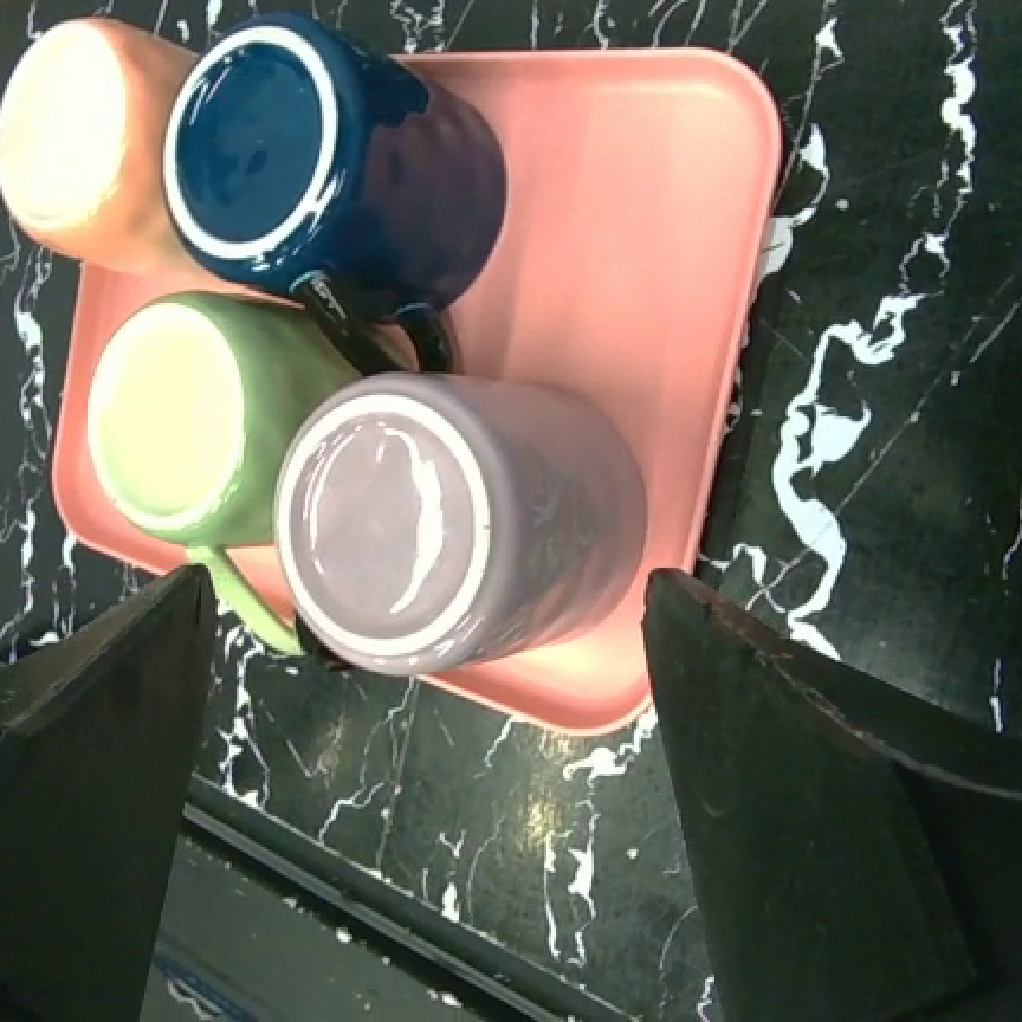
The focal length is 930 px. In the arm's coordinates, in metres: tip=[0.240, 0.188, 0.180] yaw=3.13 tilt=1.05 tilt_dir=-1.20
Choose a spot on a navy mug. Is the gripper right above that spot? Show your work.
Navy mug: at (337, 183)
Spot straight below the gripper: (723, 555)
Gap right in the picture ≈ -0.080 m
Gap up in the picture ≈ 0.107 m
Picture right, in the arm's axes = (cos(yaw), sin(yaw)) = (cos(3.13), sin(3.13)) = (-1.000, 0.012)
Picture up, in the arm's axes = (-sin(yaw), cos(yaw)) = (-0.012, -1.000)
Move = gap right · picture right + gap up · picture up = -0.080 · (-1.000, 0.012) + 0.107 · (-0.012, -1.000) = (0.079, -0.108) m
Goal = tip + move = (0.240, 0.188) + (0.079, -0.108) = (0.319, 0.080) m
Distance to move = √(0.079² + (-0.108)²) = 0.134 m
Lined up (within 0.02 m)? 0.134 ≥ 0.02, so no
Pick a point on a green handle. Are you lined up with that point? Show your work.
Green handle: at (242, 597)
Spot straight below the gripper: (723, 555)
Gap right in the picture ≈ -0.139 m
Gap up in the picture ≈ -0.014 m
Picture right, in the arm's axes = (cos(yaw), sin(yaw)) = (cos(3.13), sin(3.13)) = (-1.000, 0.012)
Picture up, in the arm's axes = (-sin(yaw), cos(yaw)) = (-0.012, -1.000)
Move = gap right · picture right + gap up · picture up = -0.139 · (-1.000, 0.012) + (-0.014) · (-0.012, -1.000) = (0.139, 0.012) m
Goal = tip + move = (0.240, 0.188) + (0.139, 0.012) = (0.379, 0.200) m
Distance to move = √(0.139² + 0.012²) = 0.140 m
Lined up (within 0.02 m)? 0.140 ≥ 0.02, so no
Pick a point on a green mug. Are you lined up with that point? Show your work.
Green mug: at (209, 382)
Spot straight below the gripper: (723, 555)
Gap right in the picture ≈ -0.126 m
Gap up in the picture ≈ 0.054 m
Picture right, in the arm's axes = (cos(yaw), sin(yaw)) = (cos(3.13), sin(3.13)) = (-1.000, 0.012)
Picture up, in the arm's axes = (-sin(yaw), cos(yaw)) = (-0.012, -1.000)
Move = gap right · picture right + gap up · picture up = -0.126 · (-1.000, 0.012) + 0.054 · (-0.012, -1.000) = (0.125, -0.056) m
Goal = tip + move = (0.240, 0.188) + (0.125, -0.056) = (0.365, 0.132) m
Distance to move = √(0.125² + (-0.056)²) = 0.137 m
Lined up (within 0.02 m)? 0.137 ≥ 0.02, so no
